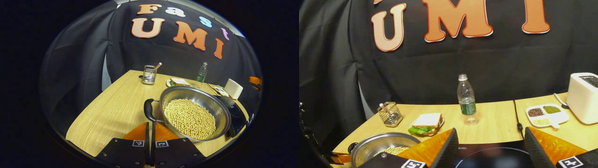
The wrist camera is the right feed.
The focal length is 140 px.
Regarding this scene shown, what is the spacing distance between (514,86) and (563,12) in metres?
0.566

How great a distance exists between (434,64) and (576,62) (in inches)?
32.58

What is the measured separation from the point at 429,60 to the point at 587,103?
2.517 feet

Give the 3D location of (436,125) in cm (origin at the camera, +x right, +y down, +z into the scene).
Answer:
(-5.6, 19.2, 54.5)

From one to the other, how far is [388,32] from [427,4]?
0.314 metres

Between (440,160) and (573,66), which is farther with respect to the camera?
(573,66)

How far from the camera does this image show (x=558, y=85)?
2.001 ft

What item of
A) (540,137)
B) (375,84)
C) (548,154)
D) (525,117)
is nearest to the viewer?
(548,154)

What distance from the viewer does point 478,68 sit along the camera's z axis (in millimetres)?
708

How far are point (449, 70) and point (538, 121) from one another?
1.724 ft

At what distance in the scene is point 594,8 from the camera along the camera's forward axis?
13.53 inches

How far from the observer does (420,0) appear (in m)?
0.645

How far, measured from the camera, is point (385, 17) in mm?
742

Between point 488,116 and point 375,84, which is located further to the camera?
point 375,84

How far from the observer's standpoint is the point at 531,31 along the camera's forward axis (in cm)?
56.0

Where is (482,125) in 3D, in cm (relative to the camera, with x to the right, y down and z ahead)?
(12.3, 19.2, 52.0)

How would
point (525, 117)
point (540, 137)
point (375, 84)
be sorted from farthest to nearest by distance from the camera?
point (375, 84) > point (525, 117) > point (540, 137)

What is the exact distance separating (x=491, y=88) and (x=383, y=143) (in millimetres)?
618

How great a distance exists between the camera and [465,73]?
0.738 metres

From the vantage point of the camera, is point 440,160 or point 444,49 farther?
point 444,49

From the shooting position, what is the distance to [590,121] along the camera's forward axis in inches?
10.13

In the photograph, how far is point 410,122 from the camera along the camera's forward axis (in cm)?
67.1

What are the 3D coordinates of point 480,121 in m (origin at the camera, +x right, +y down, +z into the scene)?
(0.126, 0.179, 0.554)
